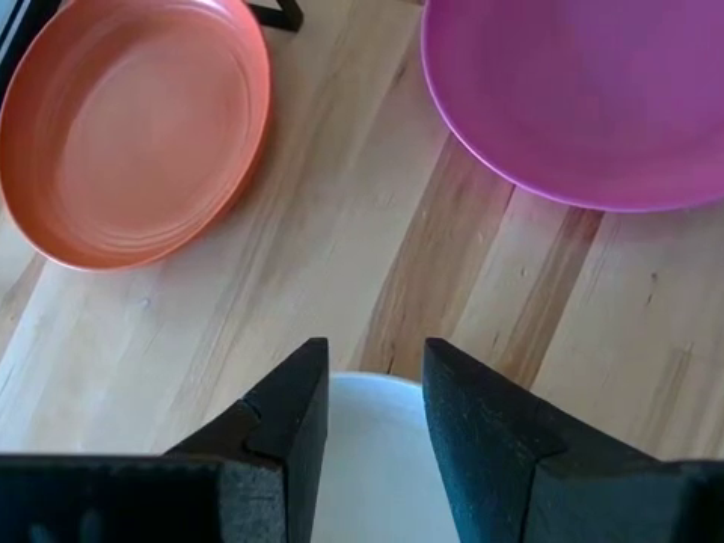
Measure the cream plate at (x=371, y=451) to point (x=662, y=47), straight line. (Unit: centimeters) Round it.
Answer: 25
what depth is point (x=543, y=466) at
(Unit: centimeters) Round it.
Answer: 6
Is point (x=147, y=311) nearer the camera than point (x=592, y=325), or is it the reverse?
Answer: point (x=592, y=325)
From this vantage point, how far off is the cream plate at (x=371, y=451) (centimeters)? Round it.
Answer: 25
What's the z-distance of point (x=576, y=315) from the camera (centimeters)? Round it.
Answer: 24
